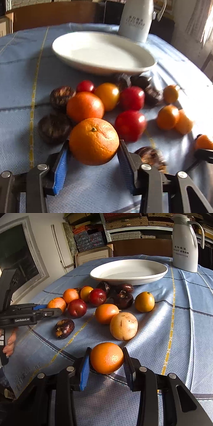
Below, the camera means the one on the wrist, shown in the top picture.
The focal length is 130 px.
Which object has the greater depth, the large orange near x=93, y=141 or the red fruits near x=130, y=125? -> red fruits
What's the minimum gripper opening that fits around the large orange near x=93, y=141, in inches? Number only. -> 1.7
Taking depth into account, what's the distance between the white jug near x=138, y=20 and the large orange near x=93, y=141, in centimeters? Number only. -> 53.6
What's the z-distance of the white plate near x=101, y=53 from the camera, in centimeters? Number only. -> 30.7
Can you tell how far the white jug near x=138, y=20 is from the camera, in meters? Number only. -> 0.396
